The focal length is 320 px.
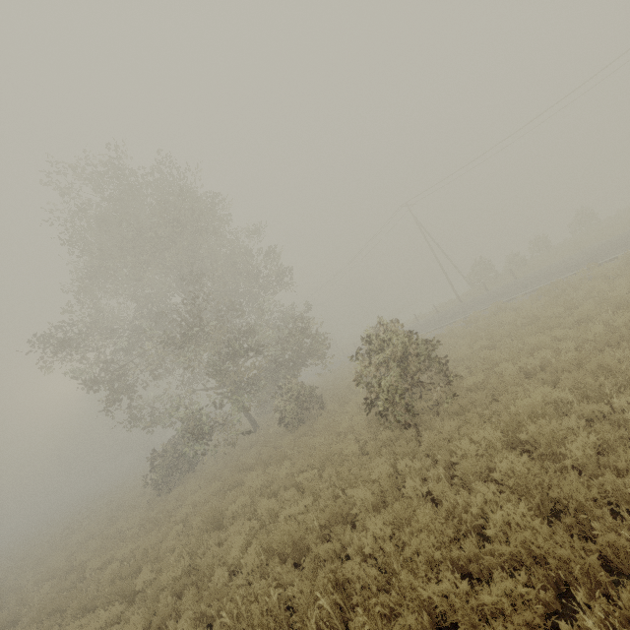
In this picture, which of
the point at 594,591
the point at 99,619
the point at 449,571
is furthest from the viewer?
the point at 99,619

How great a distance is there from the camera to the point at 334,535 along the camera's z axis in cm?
650

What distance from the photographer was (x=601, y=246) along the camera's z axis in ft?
62.1

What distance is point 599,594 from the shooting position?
3131mm

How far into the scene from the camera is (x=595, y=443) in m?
5.00

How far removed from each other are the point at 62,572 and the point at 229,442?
27.3 feet

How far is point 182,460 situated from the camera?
18.6 metres

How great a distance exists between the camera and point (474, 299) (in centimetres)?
2575

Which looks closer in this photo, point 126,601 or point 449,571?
point 449,571

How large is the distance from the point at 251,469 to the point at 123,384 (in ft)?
33.6

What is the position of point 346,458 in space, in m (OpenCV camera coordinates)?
(0.95, 4.37, 9.62)

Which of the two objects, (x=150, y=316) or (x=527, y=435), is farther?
(x=150, y=316)

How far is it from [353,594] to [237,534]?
510 centimetres

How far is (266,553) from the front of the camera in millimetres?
6934

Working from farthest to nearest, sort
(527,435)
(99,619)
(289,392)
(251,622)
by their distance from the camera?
(289,392)
(99,619)
(527,435)
(251,622)

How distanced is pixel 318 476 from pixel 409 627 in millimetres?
5381

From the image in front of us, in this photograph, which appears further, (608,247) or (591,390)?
(608,247)

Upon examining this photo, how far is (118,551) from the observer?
37.8 feet

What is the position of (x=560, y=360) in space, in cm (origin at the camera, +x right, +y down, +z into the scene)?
(595, 111, 764)

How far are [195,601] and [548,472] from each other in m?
7.18

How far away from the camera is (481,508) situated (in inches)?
211

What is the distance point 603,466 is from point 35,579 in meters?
22.9
